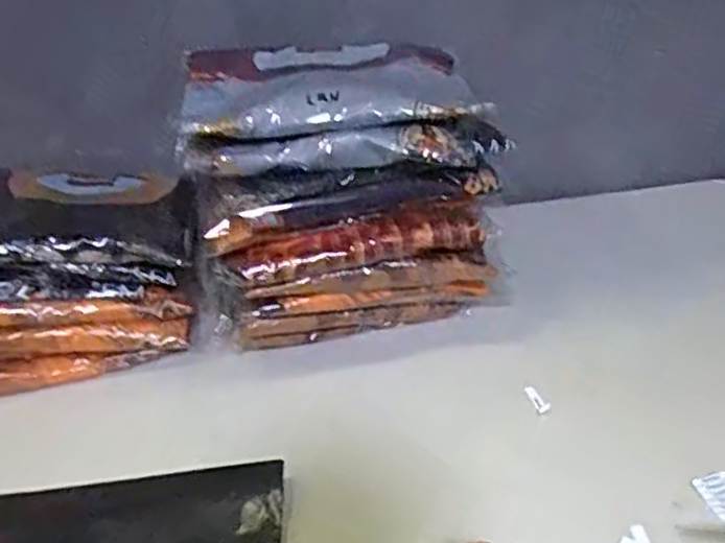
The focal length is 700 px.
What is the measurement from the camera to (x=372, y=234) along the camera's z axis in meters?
0.555

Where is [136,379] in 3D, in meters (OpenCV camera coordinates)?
(-0.198, 0.094, 0.613)

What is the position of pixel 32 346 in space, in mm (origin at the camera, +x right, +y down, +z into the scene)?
(-275, 62, 585)

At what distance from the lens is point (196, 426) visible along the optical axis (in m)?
0.616

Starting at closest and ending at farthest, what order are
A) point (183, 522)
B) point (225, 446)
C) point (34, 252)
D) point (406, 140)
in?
point (183, 522)
point (406, 140)
point (34, 252)
point (225, 446)

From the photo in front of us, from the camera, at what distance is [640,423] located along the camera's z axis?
2.019 feet

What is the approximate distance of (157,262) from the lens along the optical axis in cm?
59.5

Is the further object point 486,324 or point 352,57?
point 486,324

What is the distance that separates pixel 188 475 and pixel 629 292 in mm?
445

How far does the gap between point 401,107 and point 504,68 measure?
0.308 metres

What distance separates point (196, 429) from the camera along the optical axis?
24.24 inches

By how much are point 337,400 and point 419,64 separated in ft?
0.996

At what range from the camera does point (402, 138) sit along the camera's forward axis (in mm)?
511

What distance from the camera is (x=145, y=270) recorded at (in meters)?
0.596

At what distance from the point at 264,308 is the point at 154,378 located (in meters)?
0.129

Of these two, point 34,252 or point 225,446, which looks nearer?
point 34,252

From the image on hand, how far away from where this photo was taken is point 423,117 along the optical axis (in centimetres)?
51.3

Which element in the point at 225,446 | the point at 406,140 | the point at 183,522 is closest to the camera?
the point at 183,522

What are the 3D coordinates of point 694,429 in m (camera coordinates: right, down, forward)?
(0.284, 0.136, 0.601)

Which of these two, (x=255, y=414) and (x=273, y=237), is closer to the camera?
(x=273, y=237)

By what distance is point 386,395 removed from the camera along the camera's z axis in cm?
64.3

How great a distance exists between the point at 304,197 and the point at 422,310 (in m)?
0.175

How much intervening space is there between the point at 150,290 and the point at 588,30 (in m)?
0.507
